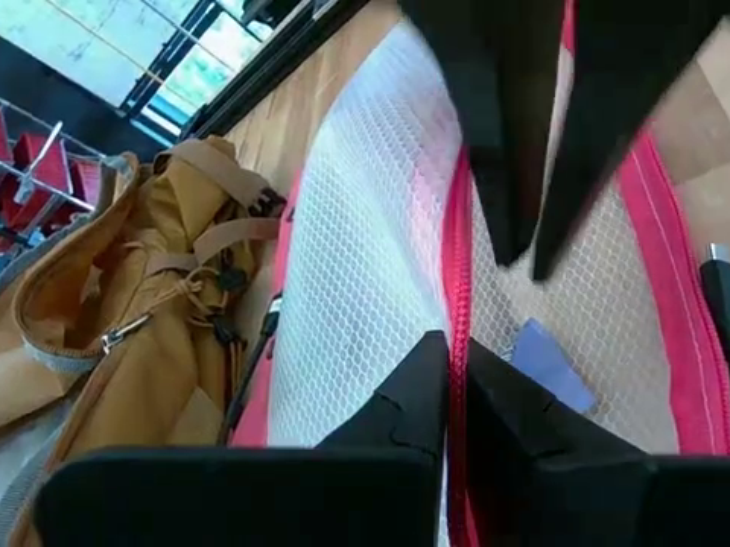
Which is nearer to us in this shot, the point at column 184, row 129 or the point at column 601, row 215?
(1) the point at column 184, row 129
(2) the point at column 601, row 215
2
which of the point at column 8, row 240 and the point at column 206, row 205 does the camera see from farther away
(1) the point at column 206, row 205
(2) the point at column 8, row 240
2
How much distance separates the camera from the point at column 530, row 356?
(1) 0.352 metres
(2) 0.042 metres
(3) 0.173 metres
(4) 0.085 metres
3
What depth would a depth sensor at the camera report for the point at column 584, row 114?
(1) 0.188 metres
(2) 0.050 metres
(3) 0.097 metres
3
depth from camera for the point at column 691, row 72
(1) 1.270 metres
(2) 0.667 metres
(3) 0.184 metres
(4) 0.350 metres
3
Length of the straight line joining the point at column 184, row 129 and the point at column 691, row 72?
(1) 0.220 metres
(2) 0.658 metres
(3) 0.381 metres
2
Next, the distance between the point at column 8, row 240 and the point at column 601, row 215.
(1) 7.746 metres
(2) 4.975 metres
(3) 2.053 metres
(4) 3.196 metres
4
